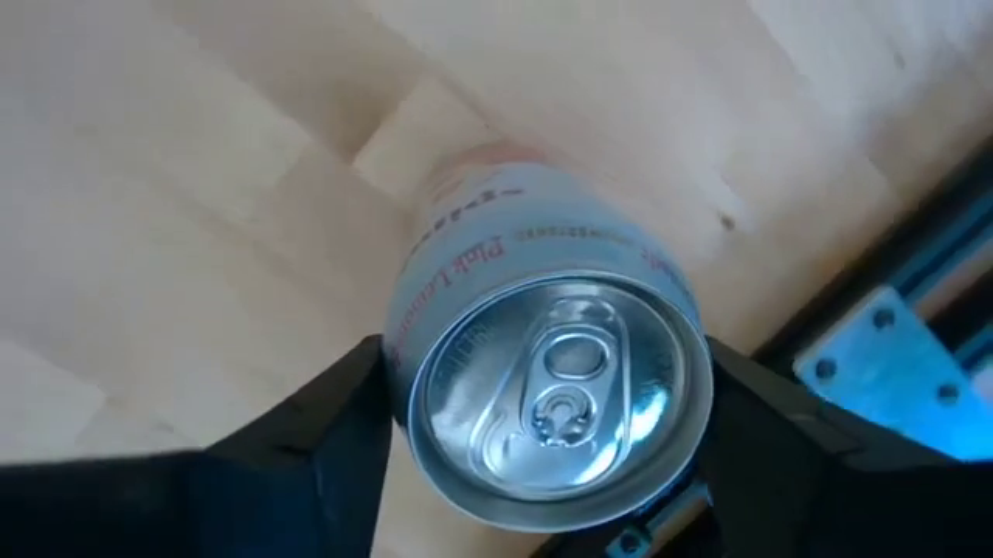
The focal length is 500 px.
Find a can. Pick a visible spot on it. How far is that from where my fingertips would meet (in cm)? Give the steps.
Where the fingertips would meet: pixel (542, 365), depth ≈ 10.9 cm
Can: pixel (546, 343), depth ≈ 8.4 cm
Ahead = object depth - fingertip depth = 8.4 - 10.9 = -2.5 cm
Right of the fingertips ≈ -0.2 cm
Down from the fingertips ≈ -0.8 cm
Total distance = √(ahead² + right² + down²) = √((-2.5)² + (-0.2)² + (-0.8)²) = 2.6 cm
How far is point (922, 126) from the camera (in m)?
0.20
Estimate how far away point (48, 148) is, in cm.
17.8
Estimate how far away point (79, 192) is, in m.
0.18
